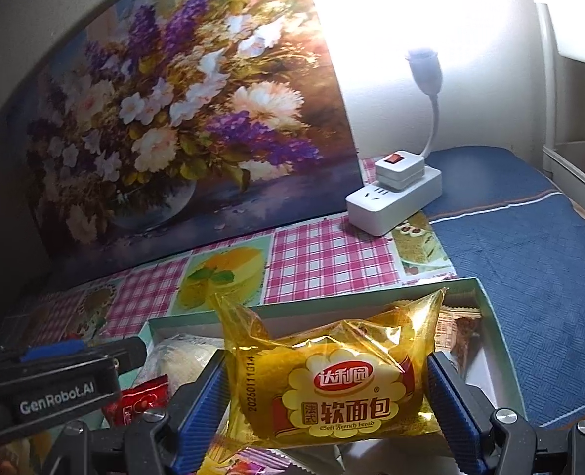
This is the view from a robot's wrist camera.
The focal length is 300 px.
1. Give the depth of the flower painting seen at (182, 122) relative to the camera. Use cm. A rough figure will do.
Estimated at 35 cm.
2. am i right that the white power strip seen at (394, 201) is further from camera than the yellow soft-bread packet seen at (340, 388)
yes
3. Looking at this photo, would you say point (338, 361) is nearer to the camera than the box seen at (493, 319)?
yes
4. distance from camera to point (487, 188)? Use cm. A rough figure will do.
31 cm or so.
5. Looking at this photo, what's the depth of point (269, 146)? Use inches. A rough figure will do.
Approximately 14 in.
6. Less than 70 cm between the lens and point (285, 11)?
yes
